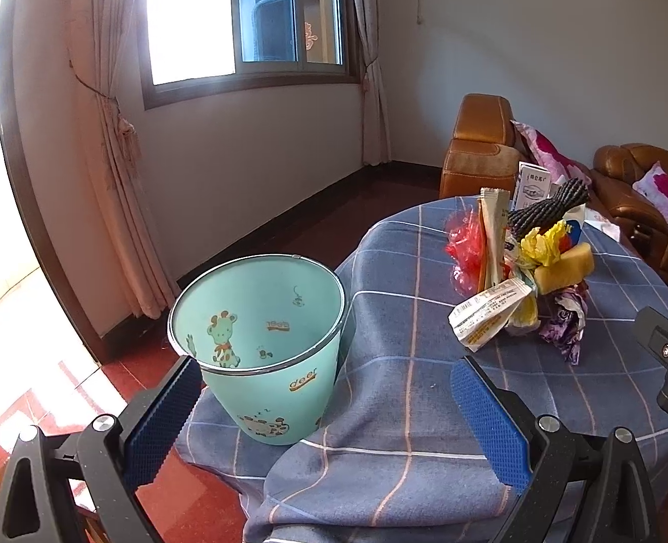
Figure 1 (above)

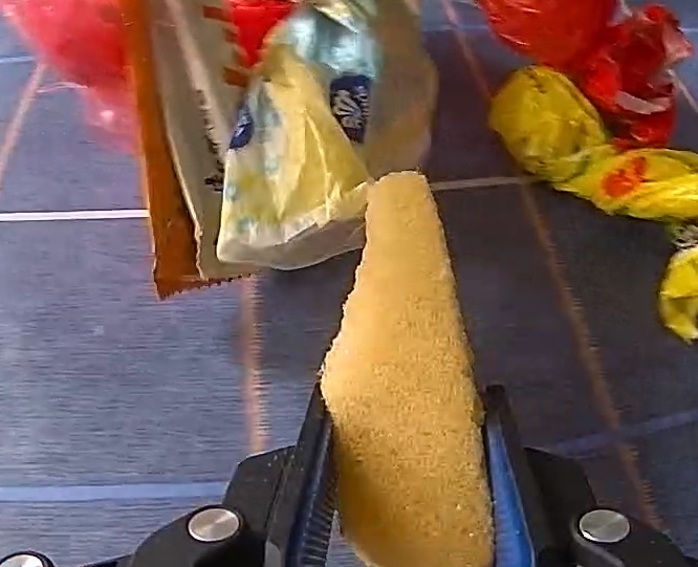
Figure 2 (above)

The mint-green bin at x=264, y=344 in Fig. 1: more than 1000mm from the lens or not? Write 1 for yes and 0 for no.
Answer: 0
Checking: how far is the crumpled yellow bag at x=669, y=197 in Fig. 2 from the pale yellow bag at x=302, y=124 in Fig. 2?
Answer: around 103mm
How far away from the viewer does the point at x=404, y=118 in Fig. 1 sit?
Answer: around 2466mm
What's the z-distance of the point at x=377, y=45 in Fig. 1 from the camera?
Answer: around 2027mm
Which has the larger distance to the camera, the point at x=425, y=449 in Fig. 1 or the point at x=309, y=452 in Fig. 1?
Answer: the point at x=309, y=452 in Fig. 1
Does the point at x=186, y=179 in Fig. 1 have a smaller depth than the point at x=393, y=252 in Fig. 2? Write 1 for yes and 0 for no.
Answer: 0
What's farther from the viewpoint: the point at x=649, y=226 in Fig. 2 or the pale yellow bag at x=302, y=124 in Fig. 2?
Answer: the point at x=649, y=226 in Fig. 2
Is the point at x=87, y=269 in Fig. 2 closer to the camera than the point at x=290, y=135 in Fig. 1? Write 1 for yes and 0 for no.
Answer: 1
